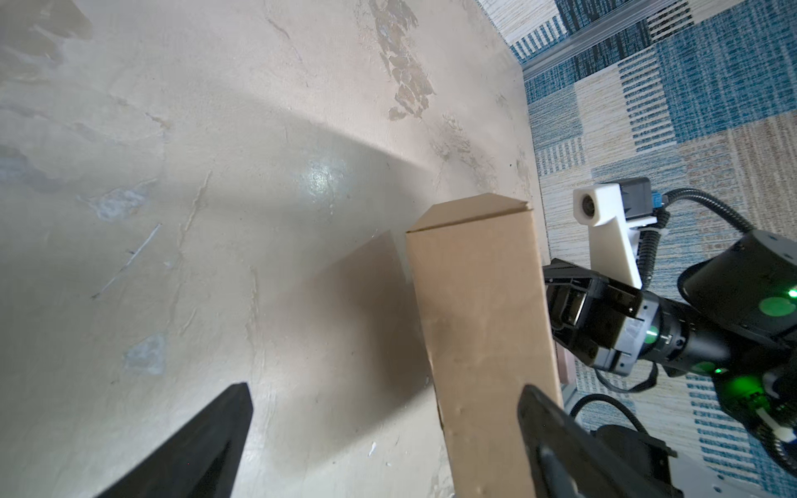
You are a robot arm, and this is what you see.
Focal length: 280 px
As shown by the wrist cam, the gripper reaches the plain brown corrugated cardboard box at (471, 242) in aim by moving up.
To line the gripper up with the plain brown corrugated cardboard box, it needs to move 3.8 centimeters to the right.
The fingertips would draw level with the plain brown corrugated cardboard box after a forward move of 4.8 centimeters.
